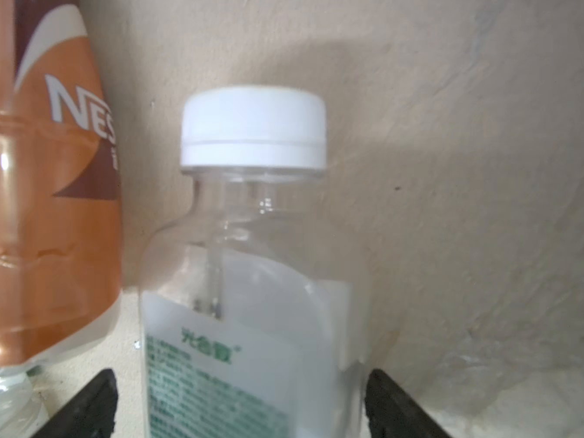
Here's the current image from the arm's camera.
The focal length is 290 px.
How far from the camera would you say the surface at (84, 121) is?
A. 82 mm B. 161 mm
A.
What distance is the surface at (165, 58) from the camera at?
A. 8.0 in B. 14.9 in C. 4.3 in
C.
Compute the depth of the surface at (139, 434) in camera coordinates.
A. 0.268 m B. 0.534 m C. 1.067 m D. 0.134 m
D.
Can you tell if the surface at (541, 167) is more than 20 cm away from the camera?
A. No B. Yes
A.
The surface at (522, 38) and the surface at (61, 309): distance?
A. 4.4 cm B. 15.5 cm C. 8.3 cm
B.
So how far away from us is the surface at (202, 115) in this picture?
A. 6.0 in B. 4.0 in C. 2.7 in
C.
